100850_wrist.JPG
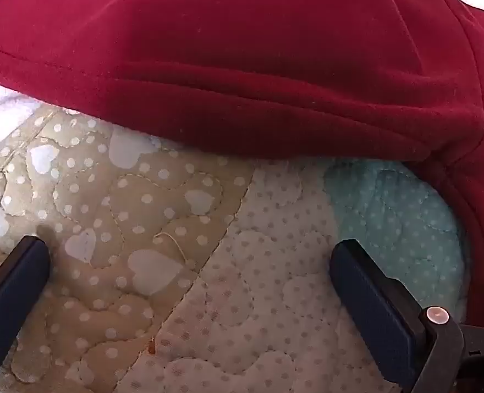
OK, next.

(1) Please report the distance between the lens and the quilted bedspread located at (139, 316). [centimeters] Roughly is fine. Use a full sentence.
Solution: The photo places the quilted bedspread located at (139, 316) at a depth of 9 cm.
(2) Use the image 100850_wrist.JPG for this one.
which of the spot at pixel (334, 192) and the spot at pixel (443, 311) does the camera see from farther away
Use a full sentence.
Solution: Between the spot at pixel (334, 192) and the spot at pixel (443, 311), the one lying at greater depth is the spot at pixel (334, 192).
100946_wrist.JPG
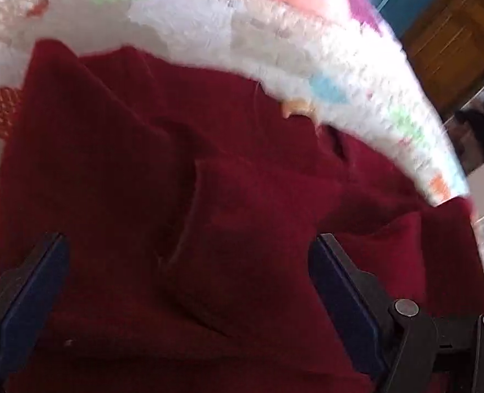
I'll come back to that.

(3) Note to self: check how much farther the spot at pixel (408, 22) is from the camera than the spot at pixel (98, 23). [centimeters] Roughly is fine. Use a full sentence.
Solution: The depth gap between the spot at pixel (98, 23) and the farther spot at pixel (408, 22) is 251 cm.
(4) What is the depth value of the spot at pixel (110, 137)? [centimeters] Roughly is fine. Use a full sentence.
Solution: The depth at the spot at pixel (110, 137) is 15 cm.
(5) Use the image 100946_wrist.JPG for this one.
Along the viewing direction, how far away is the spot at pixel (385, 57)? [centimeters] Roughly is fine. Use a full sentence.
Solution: The spot at pixel (385, 57) sits 59 cm from the camera.
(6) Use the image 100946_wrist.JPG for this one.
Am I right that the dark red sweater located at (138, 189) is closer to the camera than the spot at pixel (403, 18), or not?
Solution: Yep.
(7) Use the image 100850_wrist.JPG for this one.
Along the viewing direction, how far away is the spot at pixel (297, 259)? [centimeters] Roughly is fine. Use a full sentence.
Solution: The spot at pixel (297, 259) sits 11 cm from the camera.
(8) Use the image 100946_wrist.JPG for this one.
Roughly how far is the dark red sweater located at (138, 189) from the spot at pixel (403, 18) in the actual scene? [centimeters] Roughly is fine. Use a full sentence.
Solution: Going straight from the dark red sweater located at (138, 189) to the spot at pixel (403, 18) covers 347 cm.
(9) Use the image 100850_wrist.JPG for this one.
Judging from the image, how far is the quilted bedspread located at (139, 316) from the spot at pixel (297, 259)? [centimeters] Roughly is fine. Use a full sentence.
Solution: The real-world distance between the quilted bedspread located at (139, 316) and the spot at pixel (297, 259) is approximately 5 cm.
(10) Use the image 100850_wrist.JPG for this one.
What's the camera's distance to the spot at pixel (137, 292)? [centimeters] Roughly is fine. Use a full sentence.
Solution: Judging by eye, the spot at pixel (137, 292) is 9 cm from the camera.
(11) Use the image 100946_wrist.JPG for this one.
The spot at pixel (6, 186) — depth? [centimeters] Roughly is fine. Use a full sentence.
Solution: Looking through the camera, the spot at pixel (6, 186) is about 12 cm away.
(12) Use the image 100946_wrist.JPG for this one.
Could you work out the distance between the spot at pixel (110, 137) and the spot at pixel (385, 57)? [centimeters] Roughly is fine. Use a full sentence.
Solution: Measured point to point, the spot at pixel (110, 137) and the spot at pixel (385, 57) are 61 cm apart.
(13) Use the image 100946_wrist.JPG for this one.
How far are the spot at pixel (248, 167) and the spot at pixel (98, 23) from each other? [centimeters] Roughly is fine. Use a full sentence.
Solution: The real-world distance between the spot at pixel (248, 167) and the spot at pixel (98, 23) is approximately 17 cm.
